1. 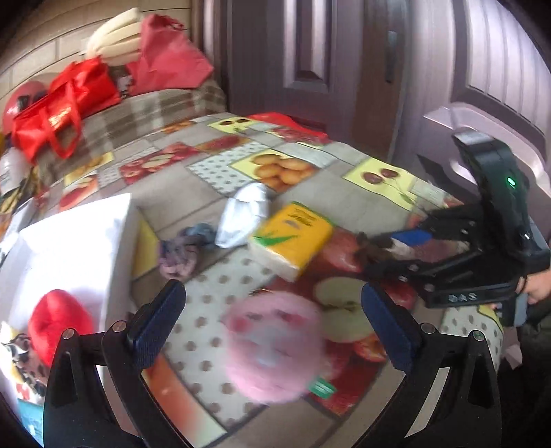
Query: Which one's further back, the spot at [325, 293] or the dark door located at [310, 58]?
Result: The dark door located at [310, 58].
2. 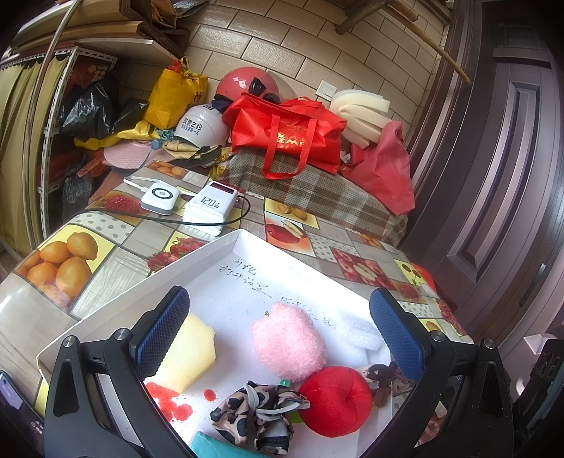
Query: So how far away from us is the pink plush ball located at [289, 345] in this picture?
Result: Approximately 6.2 in.
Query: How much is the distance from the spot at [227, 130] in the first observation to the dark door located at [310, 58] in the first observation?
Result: Approximately 17.4 in.
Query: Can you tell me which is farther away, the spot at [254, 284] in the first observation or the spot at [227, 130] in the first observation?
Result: The spot at [227, 130] in the first observation.
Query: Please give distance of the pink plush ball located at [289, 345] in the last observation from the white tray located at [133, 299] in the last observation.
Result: Approximately 5.3 in.
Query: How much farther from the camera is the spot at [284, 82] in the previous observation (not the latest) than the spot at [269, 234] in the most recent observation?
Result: 10.9 in.
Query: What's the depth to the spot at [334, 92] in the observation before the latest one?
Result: Approximately 23.0 in.
